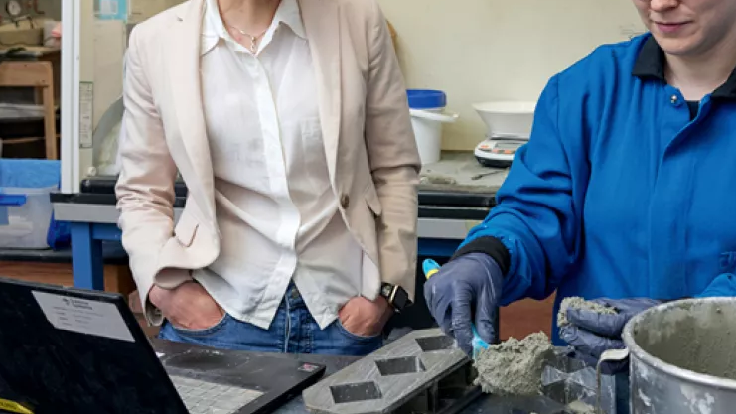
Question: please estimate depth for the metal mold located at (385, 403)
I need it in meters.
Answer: 1.495

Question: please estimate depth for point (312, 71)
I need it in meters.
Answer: 2.056

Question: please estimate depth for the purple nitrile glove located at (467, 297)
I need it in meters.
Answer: 1.545

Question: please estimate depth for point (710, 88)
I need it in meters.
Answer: 1.713

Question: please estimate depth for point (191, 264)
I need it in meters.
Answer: 1.993

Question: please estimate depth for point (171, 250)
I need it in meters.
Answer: 2.011

